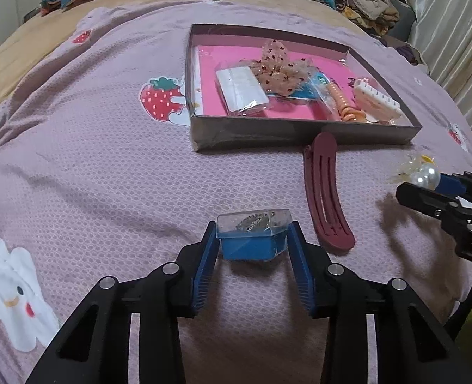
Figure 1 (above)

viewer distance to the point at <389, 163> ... 8.2 in
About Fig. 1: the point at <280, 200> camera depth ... 6.6 in
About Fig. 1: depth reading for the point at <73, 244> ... 4.9 in
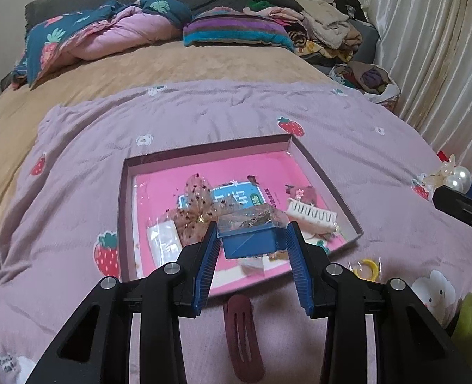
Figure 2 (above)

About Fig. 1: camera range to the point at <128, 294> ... 2.7 in
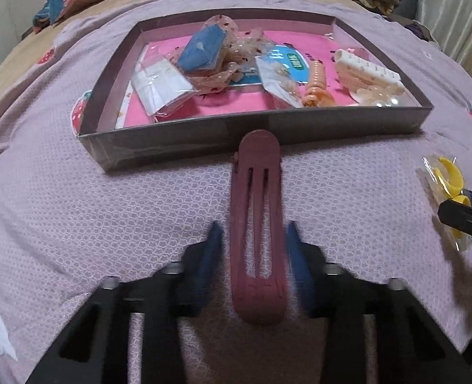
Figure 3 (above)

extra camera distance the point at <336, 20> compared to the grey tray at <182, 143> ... 4.1 in
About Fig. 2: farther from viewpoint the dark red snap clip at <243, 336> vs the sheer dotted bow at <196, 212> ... the sheer dotted bow
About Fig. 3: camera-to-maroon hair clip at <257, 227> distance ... 4.6 in
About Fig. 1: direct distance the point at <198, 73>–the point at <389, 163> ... 10.2 in
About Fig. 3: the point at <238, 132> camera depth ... 5.0 in
